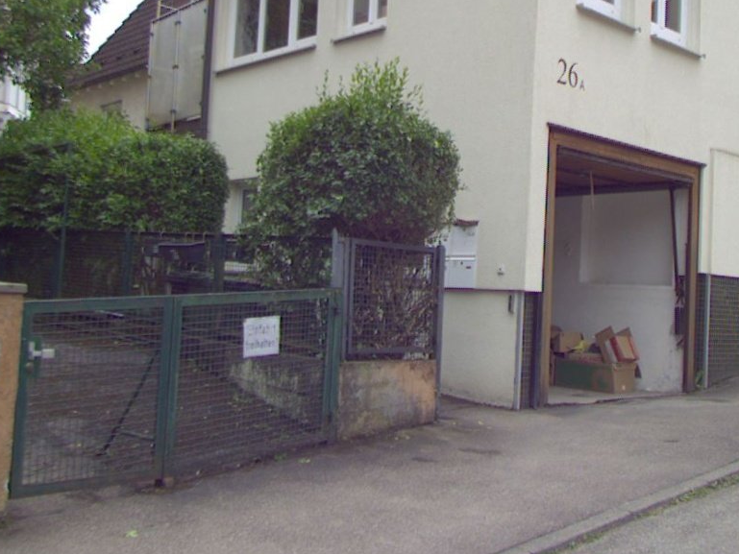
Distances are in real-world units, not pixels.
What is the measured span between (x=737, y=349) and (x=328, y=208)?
6.31 m

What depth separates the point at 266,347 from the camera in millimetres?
7870

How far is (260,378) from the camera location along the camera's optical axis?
788cm

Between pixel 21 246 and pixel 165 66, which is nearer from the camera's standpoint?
pixel 21 246

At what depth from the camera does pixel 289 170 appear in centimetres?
792

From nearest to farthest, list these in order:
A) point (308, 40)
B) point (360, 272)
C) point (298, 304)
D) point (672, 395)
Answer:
1. point (298, 304)
2. point (360, 272)
3. point (672, 395)
4. point (308, 40)

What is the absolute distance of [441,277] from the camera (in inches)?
382

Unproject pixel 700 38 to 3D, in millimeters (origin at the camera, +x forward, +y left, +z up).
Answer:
(10905, -3845, 2661)

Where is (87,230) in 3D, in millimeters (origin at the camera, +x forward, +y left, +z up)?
(10709, 3136, 506)

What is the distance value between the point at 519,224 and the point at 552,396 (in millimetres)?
1821

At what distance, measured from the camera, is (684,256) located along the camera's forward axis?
36.3ft

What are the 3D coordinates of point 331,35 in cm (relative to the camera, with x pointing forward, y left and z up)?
(1122, 45, 276)

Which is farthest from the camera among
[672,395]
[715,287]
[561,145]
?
[715,287]

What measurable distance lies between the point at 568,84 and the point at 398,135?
2642 millimetres

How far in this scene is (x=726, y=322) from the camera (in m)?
11.2

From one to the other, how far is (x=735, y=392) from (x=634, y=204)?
104 inches

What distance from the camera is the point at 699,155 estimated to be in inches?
427

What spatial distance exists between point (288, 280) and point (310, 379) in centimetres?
102

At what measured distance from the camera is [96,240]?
1125 cm

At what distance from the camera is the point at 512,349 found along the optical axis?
902cm

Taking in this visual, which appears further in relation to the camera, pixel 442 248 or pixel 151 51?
pixel 151 51

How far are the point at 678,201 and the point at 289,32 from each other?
17.3ft

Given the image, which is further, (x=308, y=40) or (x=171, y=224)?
(x=308, y=40)
